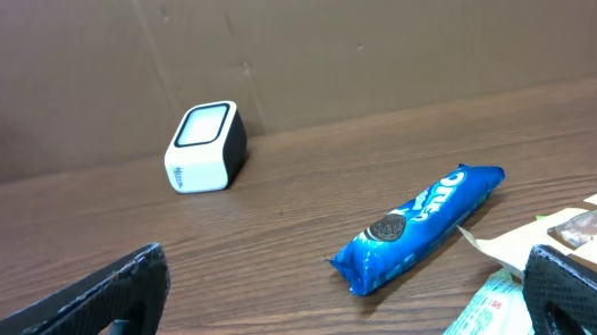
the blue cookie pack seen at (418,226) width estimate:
4.8 cm
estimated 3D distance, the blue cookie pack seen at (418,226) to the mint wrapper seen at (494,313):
9.9 cm
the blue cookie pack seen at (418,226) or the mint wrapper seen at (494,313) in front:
the mint wrapper
